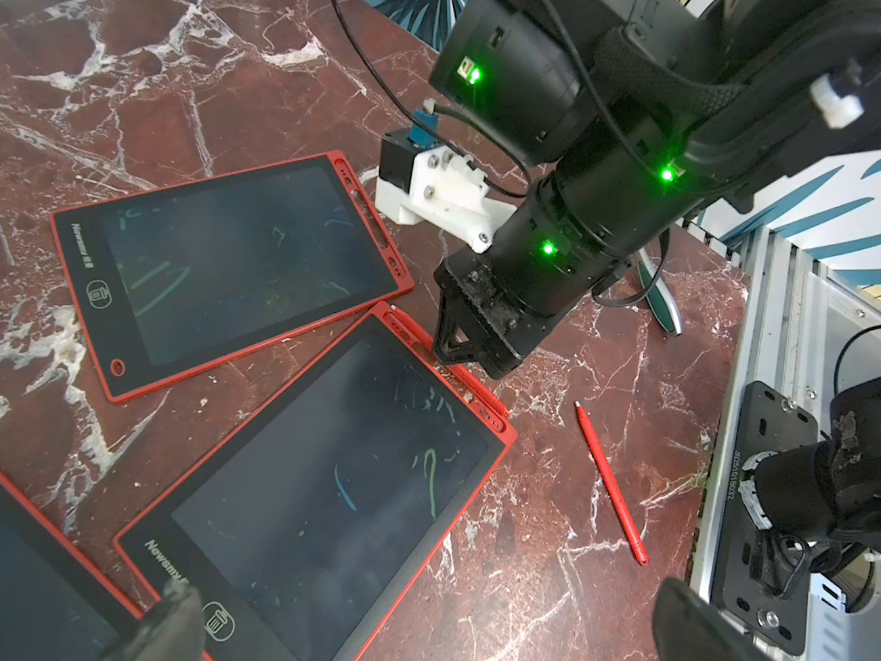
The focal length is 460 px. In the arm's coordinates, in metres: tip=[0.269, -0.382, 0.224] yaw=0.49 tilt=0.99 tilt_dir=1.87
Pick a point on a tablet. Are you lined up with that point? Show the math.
Tablet: at (209, 267)
Where the gripper would land if lowered vertically: (333, 600)
Error right in the picture: about -0.110 m
Error up in the picture: about 0.202 m
Picture right, in the arm's axes = (cos(yaw), sin(yaw)) = (cos(0.49), sin(0.49)) = (0.882, 0.471)
Picture up, in the arm's axes = (-sin(yaw), cos(yaw)) = (-0.471, 0.882)
Move = error right * picture right + error up * picture up = -0.110 * (0.882, 0.471) + 0.202 * (-0.471, 0.882) = (-0.192, 0.126) m
New position = tip + move = (0.269, -0.382) + (-0.192, 0.126) = (0.077, -0.256) m
Length of the move = sqrt((-0.192)^2 + 0.126^2) = 0.230 m
Lined up (within 0.02 m)? 0.230 >= 0.02, so no
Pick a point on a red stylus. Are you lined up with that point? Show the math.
Red stylus: at (584, 420)
Where the gripper would land if lowered vertically: (333, 600)
Error right in the picture: about 0.187 m
Error up in the picture: about 0.119 m
Picture right, in the arm's axes = (cos(yaw), sin(yaw)) = (cos(0.49), sin(0.49)) = (0.882, 0.471)
Picture up, in the arm's axes = (-sin(yaw), cos(yaw)) = (-0.471, 0.882)
Move = error right * picture right + error up * picture up = 0.187 * (0.882, 0.471) + 0.119 * (-0.471, 0.882) = (0.109, 0.193) m
New position = tip + move = (0.269, -0.382) + (0.109, 0.193) = (0.378, -0.189) m
Length of the move = sqrt(0.109^2 + 0.193^2) = 0.222 m
Lined up (within 0.02 m)? 0.222 >= 0.02, so no
